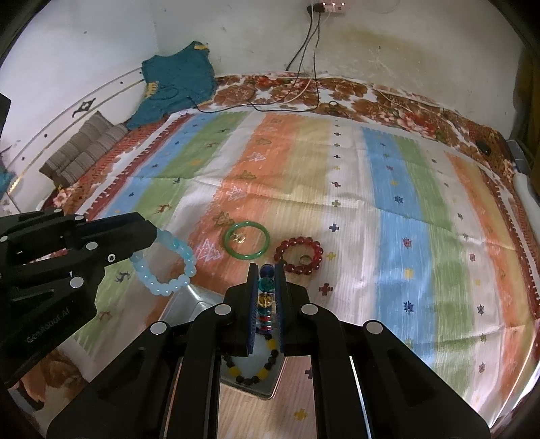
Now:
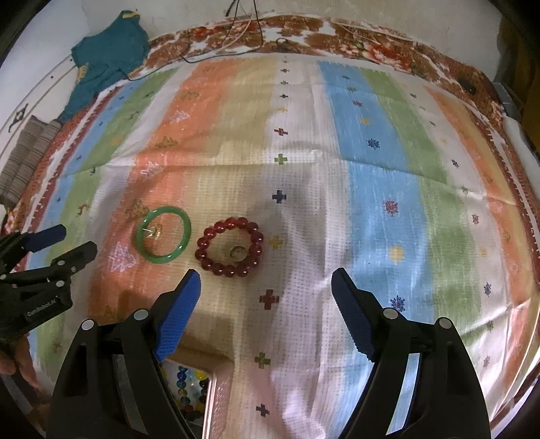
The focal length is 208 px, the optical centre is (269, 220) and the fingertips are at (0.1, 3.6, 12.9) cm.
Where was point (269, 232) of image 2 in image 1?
[327, 249]
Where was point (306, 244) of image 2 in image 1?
[350, 260]
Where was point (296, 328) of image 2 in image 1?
[342, 309]
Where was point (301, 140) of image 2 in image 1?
[350, 192]
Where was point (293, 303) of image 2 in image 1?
[340, 294]
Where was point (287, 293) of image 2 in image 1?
[338, 287]
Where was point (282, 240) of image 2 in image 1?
[335, 255]
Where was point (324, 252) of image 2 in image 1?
[361, 266]
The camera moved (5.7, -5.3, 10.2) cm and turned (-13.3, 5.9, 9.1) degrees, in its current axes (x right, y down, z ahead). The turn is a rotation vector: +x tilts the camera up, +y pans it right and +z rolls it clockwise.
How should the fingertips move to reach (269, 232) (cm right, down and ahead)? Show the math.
In image 1: (327, 249)
Lens distortion: small
With the camera's turn undone = (327, 249) rotated by (13.3, -5.9, -9.1) degrees = (304, 193)
Shift in y = 193 - 232 = -39 px
Pixels from centre = 193 - 220 = -27 px
Depth = (focal length * move down - pixels from centre * move ahead) / shift = (208 * (-5.3) - (-27) * 10.2) / (-39) = (-1102.4 - (-275.4)) / (-39) = -827 / (-39) = 21.2 cm
Right of the camera = (x - centre x) * depth / focal length = (269 - 269) * 21.2 / 208 = 0.0 cm
Down from the camera = (y - centre y) * depth / focal length = (232 - 220) * 21.2 / 208 = 1.2 cm
Offset = (right, down, depth) - fingertips = (0.0, 1.2, 21.2) - (0.1, 3.6, 12.9) = (-0.1, -2.4, 8.3) cm
Between the fingers? no
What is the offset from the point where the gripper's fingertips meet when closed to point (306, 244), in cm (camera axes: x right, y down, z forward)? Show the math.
In image 1: (350, 260)
Lens distortion: small
With the camera's turn undone = (350, 260) rotated by (13.3, -5.9, -9.1) degrees = (327, 200)
Shift in y = 200 - 244 = -44 px
Pixels from centre = 200 - 220 = -20 px
Depth = (focal length * move down - pixels from centre * move ahead) / shift = (208 * (-5.3) - (-20) * 10.2) / (-44) = (-1102.4 - (-204)) / (-44) = -898.4 / (-44) = 20.4 cm
Right of the camera = (x - centre x) * depth / focal length = (306 - 269) * 20.4 / 208 = 3.6 cm
Down from the camera = (y - centre y) * depth / focal length = (244 - 220) * 20.4 / 208 = 2.4 cm
Offset = (right, down, depth) - fingertips = (3.6, 2.4, 20.4) - (0.1, 3.6, 12.9) = (3.5, -1.2, 7.5) cm
Between the fingers? no
